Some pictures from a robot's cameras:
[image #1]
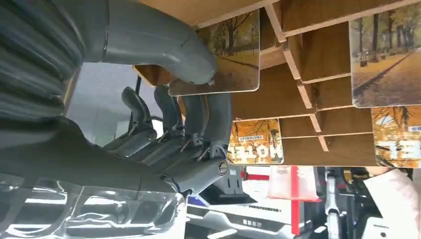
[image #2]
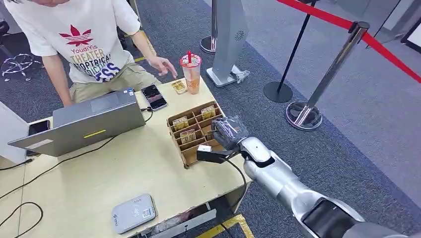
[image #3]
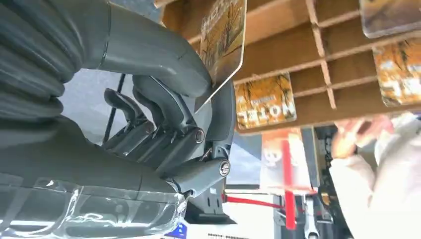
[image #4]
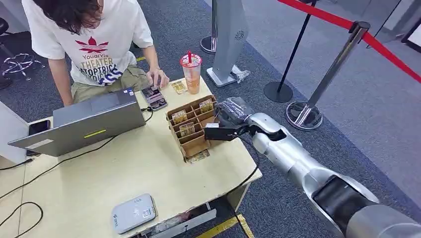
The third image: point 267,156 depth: 37 centimeters
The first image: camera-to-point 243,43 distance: 12 centimeters
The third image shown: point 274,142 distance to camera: 37 centimeters
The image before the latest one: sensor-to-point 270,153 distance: 36 centimeters
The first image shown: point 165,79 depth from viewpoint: 18 centimeters
